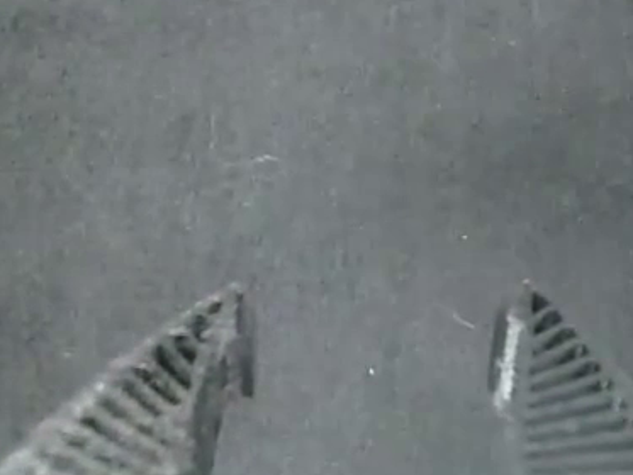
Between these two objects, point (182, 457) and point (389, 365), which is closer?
point (182, 457)

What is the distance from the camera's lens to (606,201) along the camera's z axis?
0.199 metres

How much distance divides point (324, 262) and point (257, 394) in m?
0.038

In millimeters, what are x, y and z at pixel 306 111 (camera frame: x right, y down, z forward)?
(-3, -32, 193)

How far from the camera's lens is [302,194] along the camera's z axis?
19.5cm

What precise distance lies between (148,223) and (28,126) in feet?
0.123

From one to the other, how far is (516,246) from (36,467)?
14.1 cm

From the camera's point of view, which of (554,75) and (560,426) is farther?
(554,75)

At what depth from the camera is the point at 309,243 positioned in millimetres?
196

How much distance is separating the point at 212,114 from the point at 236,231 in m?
0.030

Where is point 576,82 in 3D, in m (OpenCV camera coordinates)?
(0.066, -0.040, 0.197)

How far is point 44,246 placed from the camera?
0.191m

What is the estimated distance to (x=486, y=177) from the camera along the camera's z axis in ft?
0.647

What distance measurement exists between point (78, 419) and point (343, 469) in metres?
0.119

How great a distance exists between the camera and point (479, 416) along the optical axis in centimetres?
20.2

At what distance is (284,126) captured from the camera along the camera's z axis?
193 millimetres

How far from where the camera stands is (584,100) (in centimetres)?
19.7

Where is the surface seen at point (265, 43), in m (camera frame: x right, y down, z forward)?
(-0.013, -0.049, 0.191)

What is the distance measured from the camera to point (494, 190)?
0.198 m

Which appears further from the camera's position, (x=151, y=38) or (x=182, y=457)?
(x=151, y=38)
